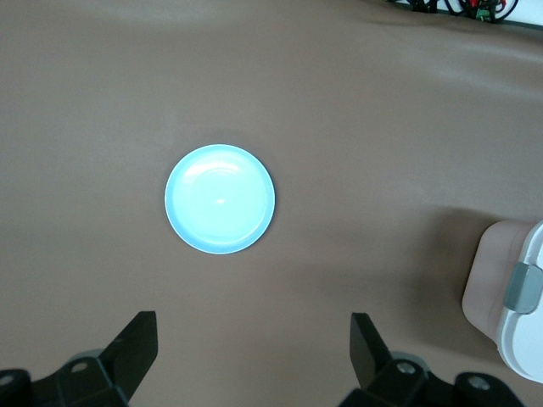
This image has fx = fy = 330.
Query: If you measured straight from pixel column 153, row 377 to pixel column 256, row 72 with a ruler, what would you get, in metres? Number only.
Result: 0.570
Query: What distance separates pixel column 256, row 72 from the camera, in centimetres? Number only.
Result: 56.3
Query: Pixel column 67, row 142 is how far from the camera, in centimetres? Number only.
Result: 56.3
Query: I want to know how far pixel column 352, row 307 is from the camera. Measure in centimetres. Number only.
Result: 58.8
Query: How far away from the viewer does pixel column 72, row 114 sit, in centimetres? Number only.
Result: 56.0
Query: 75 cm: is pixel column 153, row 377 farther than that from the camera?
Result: Nope.
